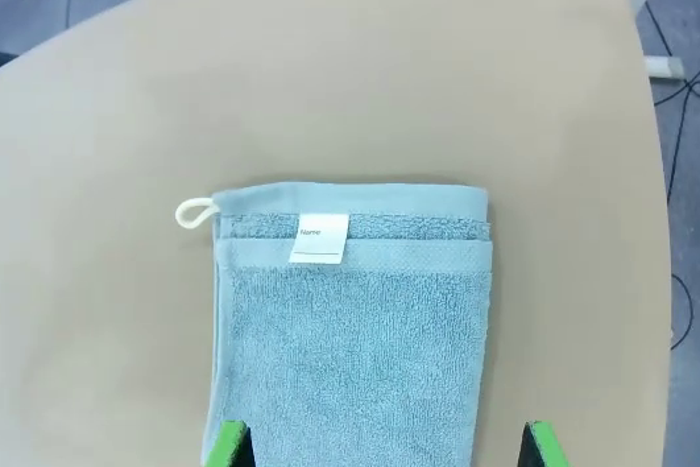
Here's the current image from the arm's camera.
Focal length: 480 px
need width of the small white tag
3cm
Please estimate how far the small white tag seen at x=323, y=232 lies from the towel seen at x=350, y=362.
8cm
Say the depth of the small white tag.
27cm
